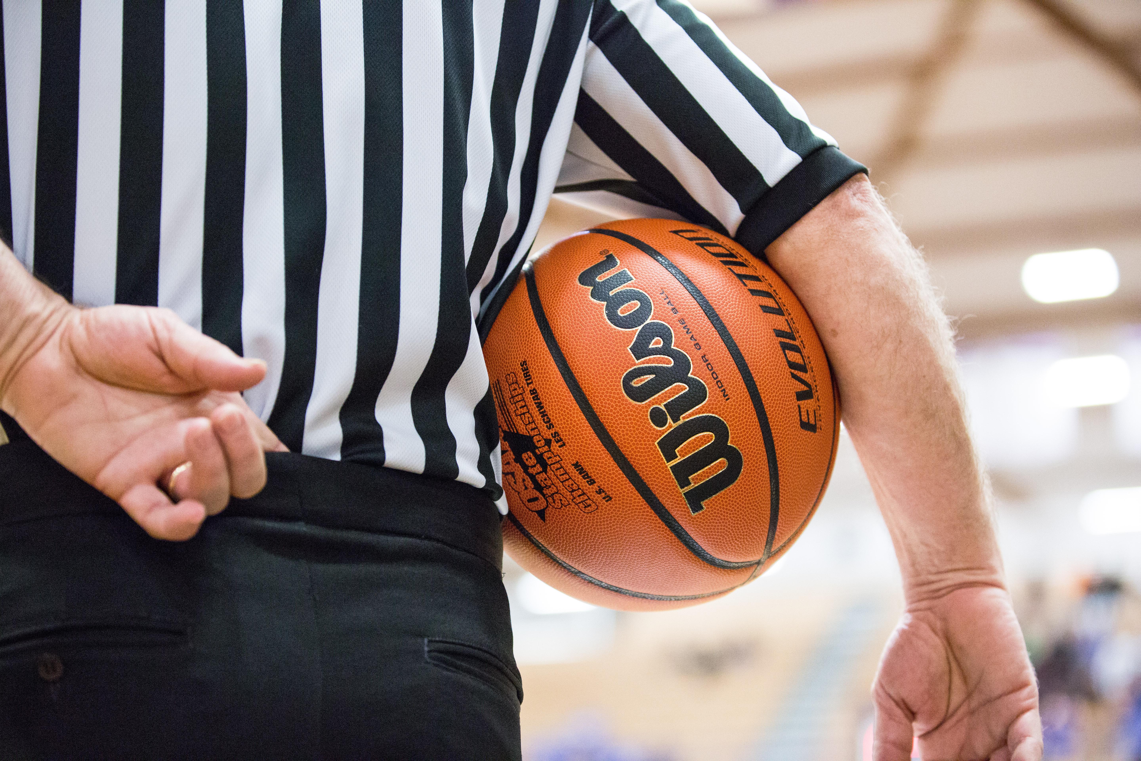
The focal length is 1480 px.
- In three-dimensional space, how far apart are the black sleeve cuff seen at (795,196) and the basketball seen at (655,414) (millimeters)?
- 162 mm
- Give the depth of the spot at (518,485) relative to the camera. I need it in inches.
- 36.1 in
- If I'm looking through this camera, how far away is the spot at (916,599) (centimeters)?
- 100.2 cm
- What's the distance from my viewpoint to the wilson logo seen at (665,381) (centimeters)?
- 90.1 cm
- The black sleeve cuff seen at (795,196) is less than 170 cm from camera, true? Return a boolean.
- True
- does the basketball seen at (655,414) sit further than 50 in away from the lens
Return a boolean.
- False
